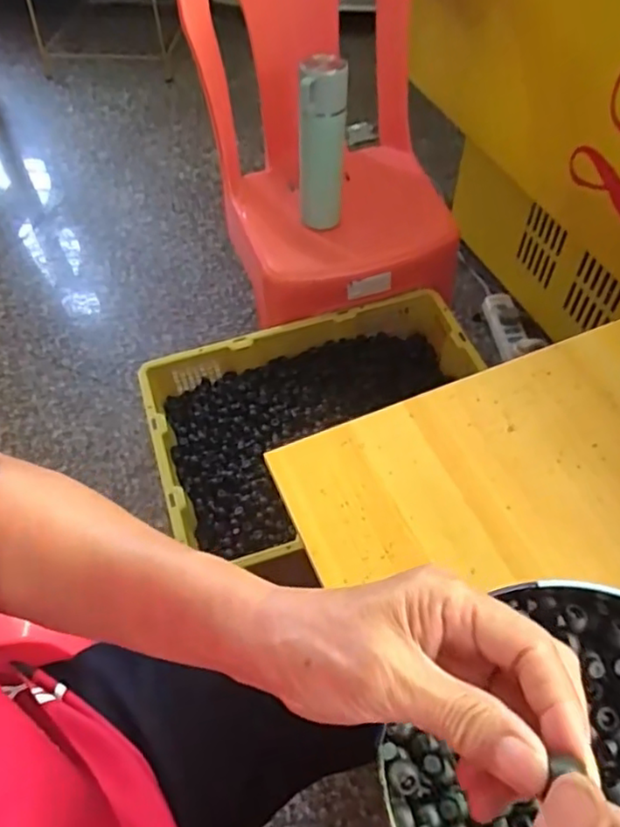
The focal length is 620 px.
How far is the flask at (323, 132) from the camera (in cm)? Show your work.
Edges: (323, 54), (323, 230)
Physical span: about 25.8 cm
Span in pixels = 230 - 54 = 176 px
Depth = focal length * physical span / span in pixels = 620 * 25.8 / 176 = 90.9 cm
